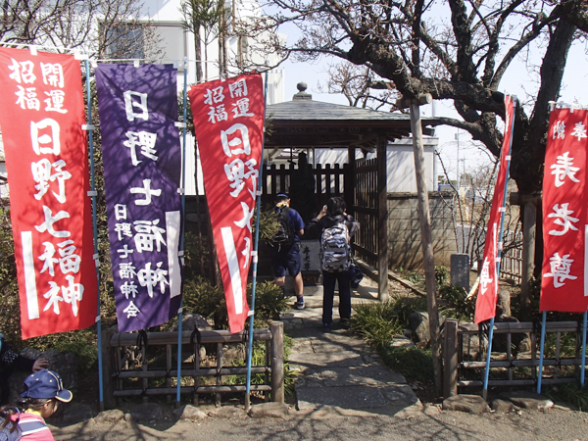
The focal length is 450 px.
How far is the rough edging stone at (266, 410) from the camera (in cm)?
442.6
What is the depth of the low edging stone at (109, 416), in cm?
430.5
